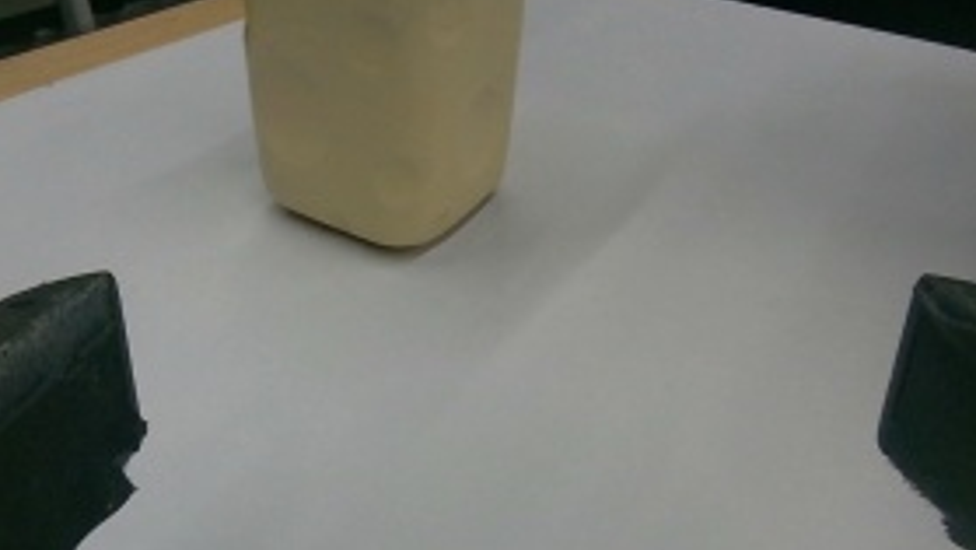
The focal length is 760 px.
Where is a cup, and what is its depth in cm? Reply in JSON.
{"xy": [390, 68], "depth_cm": 23.9}
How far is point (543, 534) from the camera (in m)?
0.196
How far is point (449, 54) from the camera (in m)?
0.242
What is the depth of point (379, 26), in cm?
23.3
